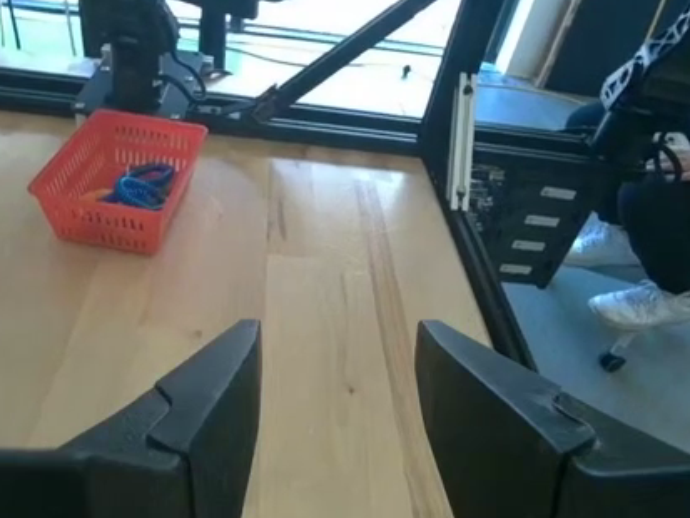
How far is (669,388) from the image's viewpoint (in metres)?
1.673

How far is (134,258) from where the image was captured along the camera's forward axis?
1.496ft

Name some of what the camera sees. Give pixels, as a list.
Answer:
- red tray (119, 179)

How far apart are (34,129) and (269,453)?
1.529 feet

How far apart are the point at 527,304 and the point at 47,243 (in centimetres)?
163.9

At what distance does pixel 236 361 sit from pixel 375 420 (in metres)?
0.322

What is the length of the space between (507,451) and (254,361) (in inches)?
1.62

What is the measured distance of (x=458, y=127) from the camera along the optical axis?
0.626 meters

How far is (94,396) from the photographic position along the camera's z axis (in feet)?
1.146

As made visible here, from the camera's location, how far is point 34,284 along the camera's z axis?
0.409m

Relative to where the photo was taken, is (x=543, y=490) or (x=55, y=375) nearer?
(x=543, y=490)

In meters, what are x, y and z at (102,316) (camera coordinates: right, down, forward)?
(-0.188, 0.045, 0.401)

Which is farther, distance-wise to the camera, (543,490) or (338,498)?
(338,498)

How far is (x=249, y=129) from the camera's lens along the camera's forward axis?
649 mm

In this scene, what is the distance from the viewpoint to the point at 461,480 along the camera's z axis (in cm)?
8.7

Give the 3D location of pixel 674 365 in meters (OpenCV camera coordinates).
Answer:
(0.993, 0.322, 1.754)

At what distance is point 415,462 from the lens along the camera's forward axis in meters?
0.370

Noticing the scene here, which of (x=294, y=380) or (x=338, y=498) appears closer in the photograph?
(x=338, y=498)
